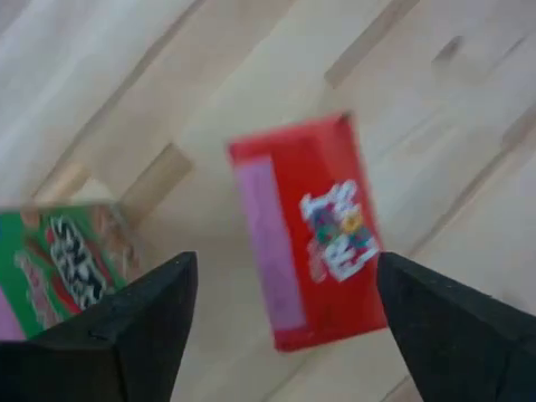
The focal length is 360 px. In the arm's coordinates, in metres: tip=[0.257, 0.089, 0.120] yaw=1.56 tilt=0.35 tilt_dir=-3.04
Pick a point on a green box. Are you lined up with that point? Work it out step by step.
Green box: at (18, 274)
Going straight down, the gripper lands at: (287, 262)
Offset right in the image ≈ -0.101 m
Offset up in the image ≈ -0.007 m
Image right, in the arm's axes = (cos(yaw), sin(yaw)) = (cos(1.56), sin(1.56)) = (0.011, 1.000)
Image up, in the arm's axes = (-sin(yaw), cos(yaw)) = (-1.000, 0.011)
Move = offset right × image right + offset up × image up = -0.101 × (0.011, 1.000) + (-0.007) × (-1.000, 0.011) = (0.006, -0.101) m
New position = tip + move = (0.257, 0.089) + (0.006, -0.101) = (0.263, -0.012) m
Length of the move = √(0.006² + (-0.101)²) = 0.101 m
Lined up (within 0.02 m)? 0.101 ≥ 0.02, so no
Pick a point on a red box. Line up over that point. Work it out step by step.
Red box: at (314, 228)
Going straight down, the gripper lands at: (287, 262)
Offset right in the image ≈ 0.009 m
Offset up in the image ≈ 0.011 m
Image right, in the arm's axes = (cos(yaw), sin(yaw)) = (cos(1.56), sin(1.56)) = (0.011, 1.000)
Image up, in the arm's axes = (-sin(yaw), cos(yaw)) = (-1.000, 0.011)
Move = offset right × image right + offset up × image up = 0.009 × (0.011, 1.000) + 0.011 × (-1.000, 0.011) = (-0.011, 0.009) m
New position = tip + move = (0.257, 0.089) + (-0.011, 0.009) = (0.246, 0.098) m
Length of the move = √((-0.011)² + 0.009²) = 0.014 m
Lined up before the move (within 0.02 m)? 0.014 < 0.02, so yes
